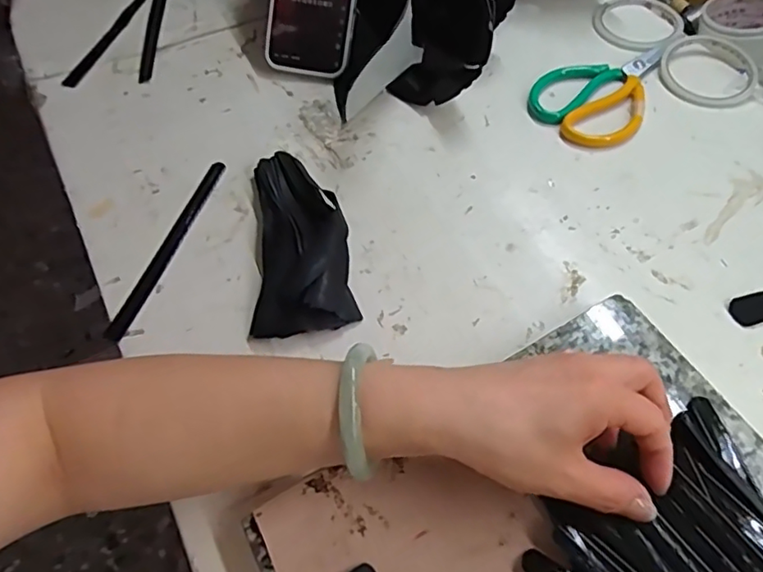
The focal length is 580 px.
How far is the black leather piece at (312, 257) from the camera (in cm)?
45.3
